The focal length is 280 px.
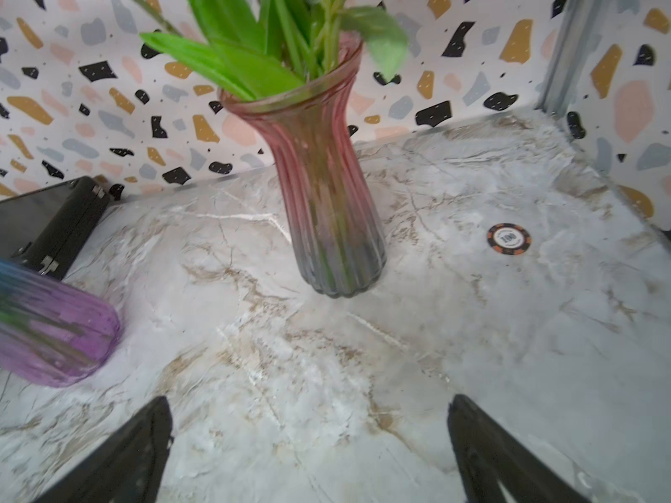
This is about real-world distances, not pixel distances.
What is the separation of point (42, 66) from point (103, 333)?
410 millimetres

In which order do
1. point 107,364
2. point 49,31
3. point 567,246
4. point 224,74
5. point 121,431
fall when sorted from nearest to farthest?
point 121,431 → point 224,74 → point 567,246 → point 107,364 → point 49,31

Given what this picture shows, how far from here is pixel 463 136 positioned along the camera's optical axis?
439 mm

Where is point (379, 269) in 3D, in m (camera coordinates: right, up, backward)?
(0.045, -0.018, -0.307)

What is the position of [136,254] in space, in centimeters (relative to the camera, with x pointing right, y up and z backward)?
(-33.3, -0.5, -43.9)

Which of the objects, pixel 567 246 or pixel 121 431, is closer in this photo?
pixel 121 431

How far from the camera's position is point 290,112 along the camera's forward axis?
163mm

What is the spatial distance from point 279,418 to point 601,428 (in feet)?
0.81

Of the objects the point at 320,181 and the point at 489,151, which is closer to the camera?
the point at 320,181

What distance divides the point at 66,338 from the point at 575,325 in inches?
20.11

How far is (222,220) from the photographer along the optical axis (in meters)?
0.44

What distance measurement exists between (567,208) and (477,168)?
4.29 inches

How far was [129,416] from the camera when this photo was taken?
0.29 meters

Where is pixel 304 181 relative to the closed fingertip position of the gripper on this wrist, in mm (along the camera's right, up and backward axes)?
(-17, 100, -119)

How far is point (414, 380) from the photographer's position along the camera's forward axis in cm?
25.9

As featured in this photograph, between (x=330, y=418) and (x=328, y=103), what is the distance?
0.779 feet

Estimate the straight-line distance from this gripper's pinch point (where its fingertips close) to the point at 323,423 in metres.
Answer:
0.18

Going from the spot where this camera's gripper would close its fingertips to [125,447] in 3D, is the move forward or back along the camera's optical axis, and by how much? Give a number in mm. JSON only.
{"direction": "back", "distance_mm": 27}

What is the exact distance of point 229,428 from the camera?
0.26 metres

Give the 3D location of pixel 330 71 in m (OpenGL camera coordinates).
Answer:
(-0.004, 0.095, -0.159)

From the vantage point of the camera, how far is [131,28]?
0.37 m

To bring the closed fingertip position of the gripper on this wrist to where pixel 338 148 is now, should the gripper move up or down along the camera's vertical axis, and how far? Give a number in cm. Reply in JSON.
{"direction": "up", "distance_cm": 12.0}

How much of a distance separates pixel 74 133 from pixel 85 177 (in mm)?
78

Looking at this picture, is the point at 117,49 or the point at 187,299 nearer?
the point at 187,299

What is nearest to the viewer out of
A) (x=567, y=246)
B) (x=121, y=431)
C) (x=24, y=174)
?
(x=121, y=431)

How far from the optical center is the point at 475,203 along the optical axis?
14.23 inches

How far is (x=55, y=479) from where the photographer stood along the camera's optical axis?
262mm
